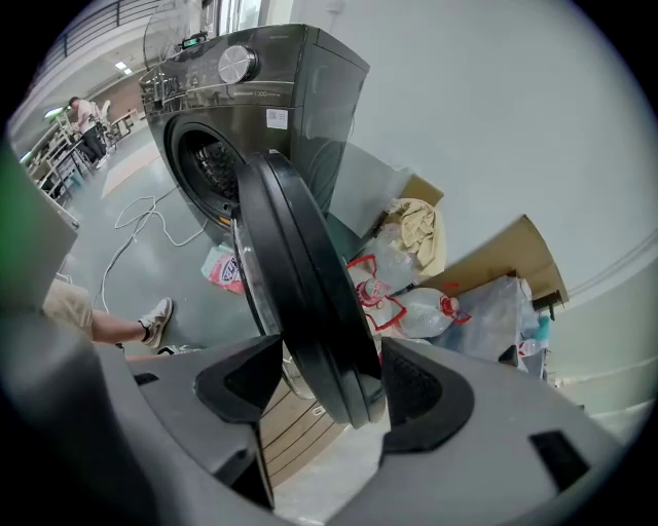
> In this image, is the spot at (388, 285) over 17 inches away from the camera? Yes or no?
Yes
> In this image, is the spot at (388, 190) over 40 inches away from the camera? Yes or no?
No
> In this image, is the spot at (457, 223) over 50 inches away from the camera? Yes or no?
No
